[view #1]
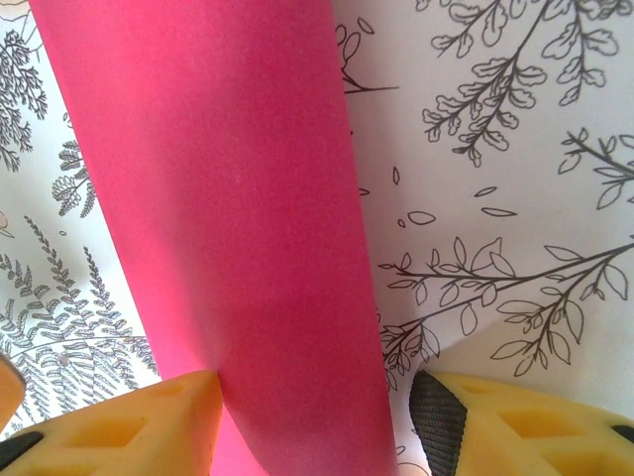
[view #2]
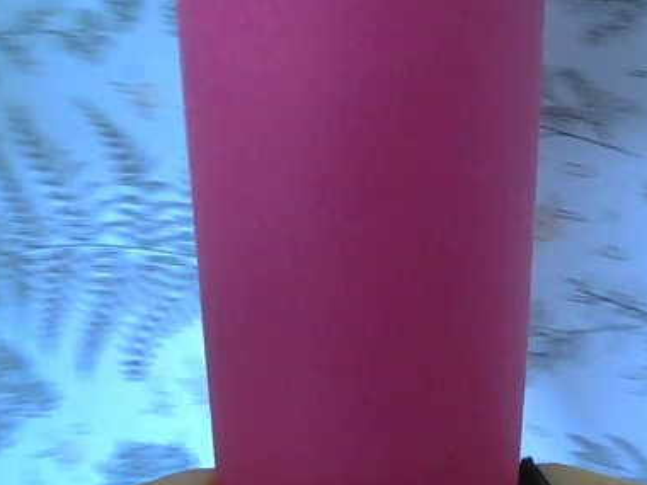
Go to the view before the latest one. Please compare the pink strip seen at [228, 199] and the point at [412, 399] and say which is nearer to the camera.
Going with the pink strip seen at [228, 199].
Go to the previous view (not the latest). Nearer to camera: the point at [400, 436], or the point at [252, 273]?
Looks like the point at [252, 273].
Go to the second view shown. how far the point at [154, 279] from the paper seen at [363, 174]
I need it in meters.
Roughly 0.171 m.
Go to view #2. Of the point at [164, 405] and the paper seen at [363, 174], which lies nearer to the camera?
The paper seen at [363, 174].
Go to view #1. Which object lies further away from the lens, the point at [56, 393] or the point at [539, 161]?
The point at [56, 393], it's more distant.
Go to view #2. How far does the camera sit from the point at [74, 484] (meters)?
Depth: 0.268 m.
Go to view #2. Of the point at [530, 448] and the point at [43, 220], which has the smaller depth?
Going with the point at [530, 448].
